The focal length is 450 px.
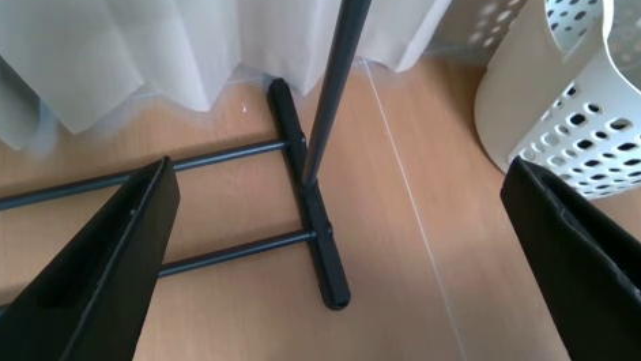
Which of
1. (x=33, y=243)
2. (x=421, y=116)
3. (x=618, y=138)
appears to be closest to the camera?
(x=618, y=138)

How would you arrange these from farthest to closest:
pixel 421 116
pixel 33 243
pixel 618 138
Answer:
pixel 421 116, pixel 33 243, pixel 618 138

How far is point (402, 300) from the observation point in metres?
0.722

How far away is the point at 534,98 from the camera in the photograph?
64.2 cm

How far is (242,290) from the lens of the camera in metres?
0.698

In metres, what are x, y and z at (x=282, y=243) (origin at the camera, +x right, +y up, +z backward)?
(-0.062, -0.101, -0.717)

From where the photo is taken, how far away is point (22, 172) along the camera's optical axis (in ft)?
2.382

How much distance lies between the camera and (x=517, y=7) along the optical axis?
790 mm

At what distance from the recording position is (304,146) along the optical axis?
769 mm

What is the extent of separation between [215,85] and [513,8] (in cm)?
53.5

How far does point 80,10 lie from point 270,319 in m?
0.501

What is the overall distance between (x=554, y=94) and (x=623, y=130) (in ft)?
0.303

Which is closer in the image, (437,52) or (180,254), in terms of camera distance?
(180,254)

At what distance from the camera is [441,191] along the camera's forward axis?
804 millimetres

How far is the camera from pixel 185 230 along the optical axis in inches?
28.44

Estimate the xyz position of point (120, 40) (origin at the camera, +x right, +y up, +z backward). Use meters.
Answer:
(-0.287, 0.201, -0.635)

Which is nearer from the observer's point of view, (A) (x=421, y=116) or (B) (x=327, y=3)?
(B) (x=327, y=3)

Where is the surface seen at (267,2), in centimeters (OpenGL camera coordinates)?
(-7.5, 25.0, -63.1)

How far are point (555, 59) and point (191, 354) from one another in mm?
647

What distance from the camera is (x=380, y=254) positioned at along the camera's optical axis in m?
0.747

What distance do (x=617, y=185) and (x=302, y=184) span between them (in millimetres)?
491

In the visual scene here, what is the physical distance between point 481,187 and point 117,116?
26.04 inches
